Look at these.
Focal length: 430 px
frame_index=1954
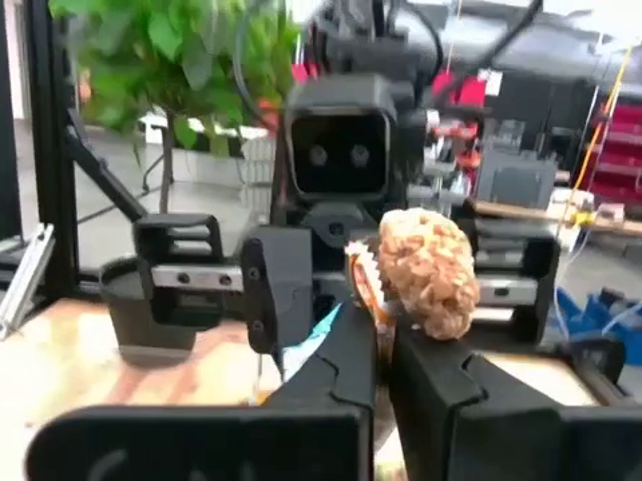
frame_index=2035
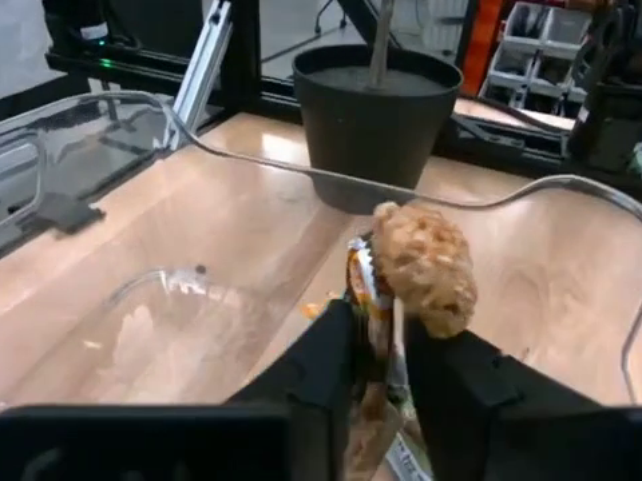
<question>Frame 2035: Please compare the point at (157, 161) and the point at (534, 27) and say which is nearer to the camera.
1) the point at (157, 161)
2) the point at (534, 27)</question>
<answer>1) the point at (157, 161)</answer>
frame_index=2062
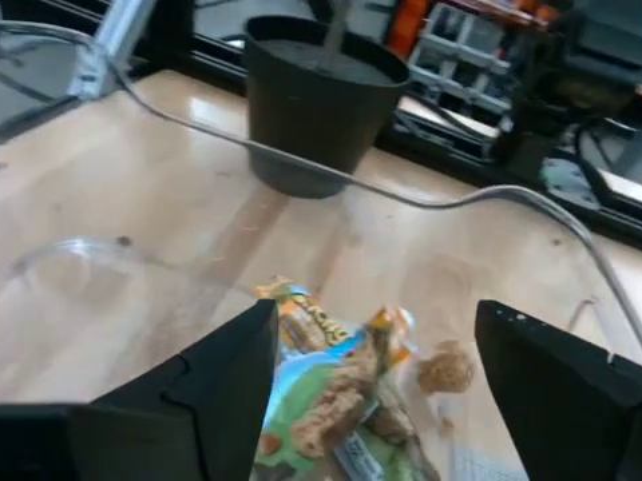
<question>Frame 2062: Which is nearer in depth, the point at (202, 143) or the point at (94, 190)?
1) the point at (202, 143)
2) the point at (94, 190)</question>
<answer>2) the point at (94, 190)</answer>
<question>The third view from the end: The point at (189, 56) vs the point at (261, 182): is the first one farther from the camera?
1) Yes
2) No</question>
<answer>2) No</answer>
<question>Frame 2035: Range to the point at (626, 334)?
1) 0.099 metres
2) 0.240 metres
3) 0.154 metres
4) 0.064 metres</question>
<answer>2) 0.240 metres</answer>
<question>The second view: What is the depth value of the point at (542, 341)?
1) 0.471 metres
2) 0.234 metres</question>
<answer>2) 0.234 metres</answer>
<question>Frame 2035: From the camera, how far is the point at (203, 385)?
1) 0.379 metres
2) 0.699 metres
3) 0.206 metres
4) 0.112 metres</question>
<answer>3) 0.206 metres</answer>
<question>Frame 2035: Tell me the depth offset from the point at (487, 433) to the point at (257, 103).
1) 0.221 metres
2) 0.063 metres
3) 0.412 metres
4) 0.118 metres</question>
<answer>3) 0.412 metres</answer>
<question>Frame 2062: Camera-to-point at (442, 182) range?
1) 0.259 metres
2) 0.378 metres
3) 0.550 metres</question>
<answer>2) 0.378 metres</answer>
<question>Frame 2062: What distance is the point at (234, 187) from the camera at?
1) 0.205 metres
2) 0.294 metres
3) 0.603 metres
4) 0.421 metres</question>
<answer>2) 0.294 metres</answer>
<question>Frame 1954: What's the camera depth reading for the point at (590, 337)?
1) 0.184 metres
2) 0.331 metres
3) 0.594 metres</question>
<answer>3) 0.594 metres</answer>
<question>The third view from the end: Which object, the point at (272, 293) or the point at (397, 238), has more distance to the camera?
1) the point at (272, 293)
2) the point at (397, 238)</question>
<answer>1) the point at (272, 293)</answer>
